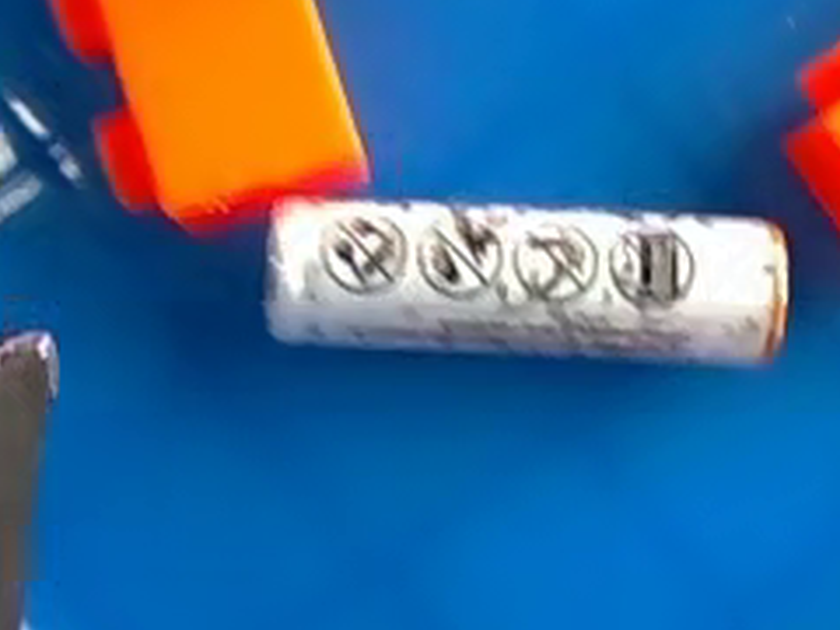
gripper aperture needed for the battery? Roughly 0.6 inches.
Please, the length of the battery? Roughly 2.2 inches.
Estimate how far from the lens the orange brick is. Roughly 5.8 inches.
